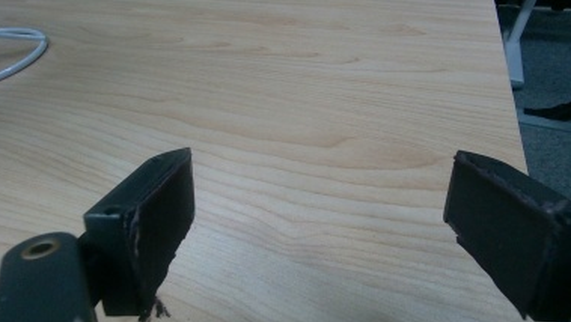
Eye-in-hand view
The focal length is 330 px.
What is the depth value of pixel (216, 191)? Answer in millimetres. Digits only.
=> 171
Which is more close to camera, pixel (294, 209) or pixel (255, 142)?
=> pixel (294, 209)
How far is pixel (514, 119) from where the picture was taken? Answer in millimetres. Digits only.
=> 196
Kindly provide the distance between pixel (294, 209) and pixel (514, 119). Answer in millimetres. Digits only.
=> 148
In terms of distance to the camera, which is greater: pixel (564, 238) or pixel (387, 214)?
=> pixel (387, 214)
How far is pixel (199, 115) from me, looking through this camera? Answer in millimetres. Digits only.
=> 220
